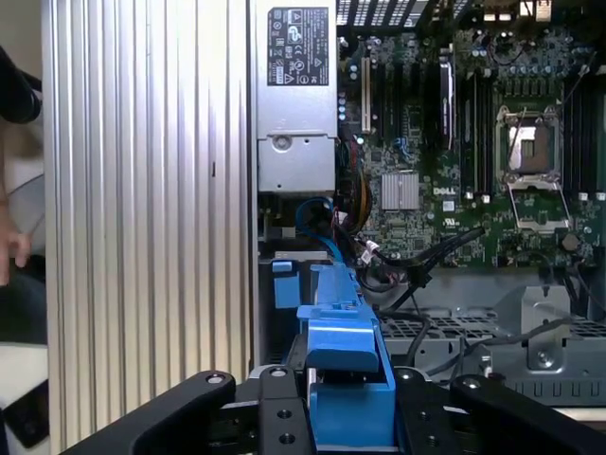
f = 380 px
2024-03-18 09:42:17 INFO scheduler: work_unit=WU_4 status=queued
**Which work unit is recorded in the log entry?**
WU_4

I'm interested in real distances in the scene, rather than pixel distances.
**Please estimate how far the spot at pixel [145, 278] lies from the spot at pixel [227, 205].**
5.5 inches.

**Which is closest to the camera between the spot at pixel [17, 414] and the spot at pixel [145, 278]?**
The spot at pixel [145, 278].

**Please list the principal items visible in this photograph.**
Circuit board, power supply, cables, ridged metal panel, gripper, blue plastic part

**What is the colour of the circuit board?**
The circuit board is green.

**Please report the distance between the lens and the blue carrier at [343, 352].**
4.2 inches.

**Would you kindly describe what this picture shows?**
The picture shows a gripper positioned over the open chassis of a computer, with internal components exposed beside a ridged metal panel.

